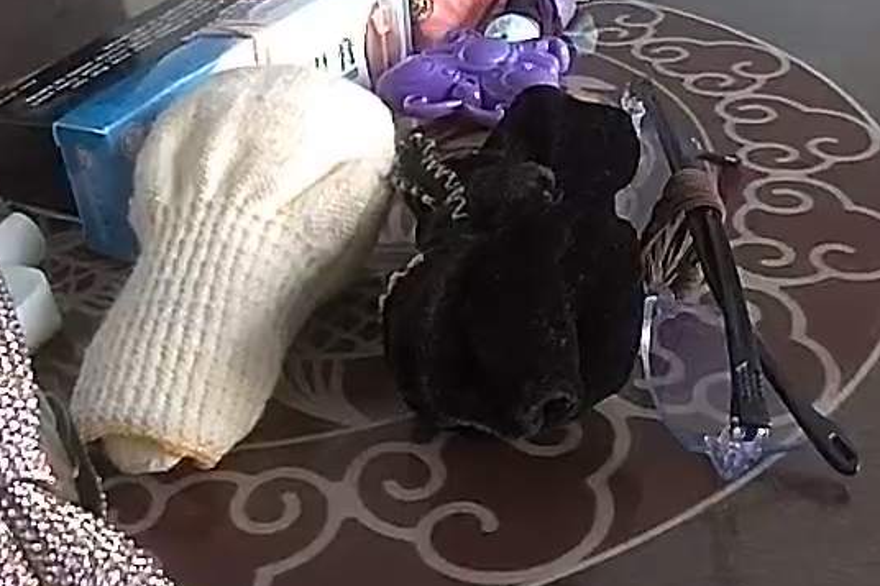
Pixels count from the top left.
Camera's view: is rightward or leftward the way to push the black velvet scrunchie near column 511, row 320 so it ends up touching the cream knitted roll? leftward
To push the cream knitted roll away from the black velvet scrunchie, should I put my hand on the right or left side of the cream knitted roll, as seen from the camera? right
